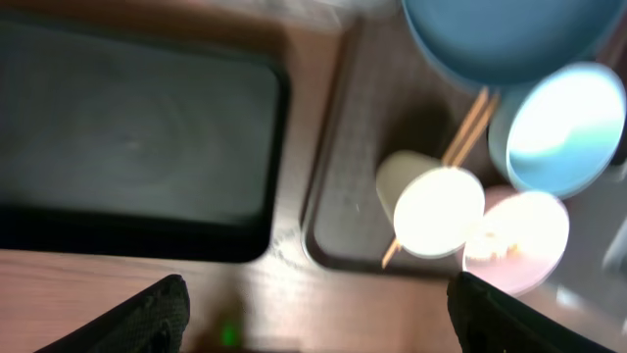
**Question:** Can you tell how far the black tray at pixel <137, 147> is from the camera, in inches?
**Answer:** 11.3 in

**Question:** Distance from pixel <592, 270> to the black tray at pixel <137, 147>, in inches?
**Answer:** 19.3 in

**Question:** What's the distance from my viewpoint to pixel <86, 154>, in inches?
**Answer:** 11.1 in

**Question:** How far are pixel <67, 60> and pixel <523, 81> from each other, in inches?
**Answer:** 15.0 in

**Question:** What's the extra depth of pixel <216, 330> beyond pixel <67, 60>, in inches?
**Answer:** 4.5 in

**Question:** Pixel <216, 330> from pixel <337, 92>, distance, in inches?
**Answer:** 11.9 in

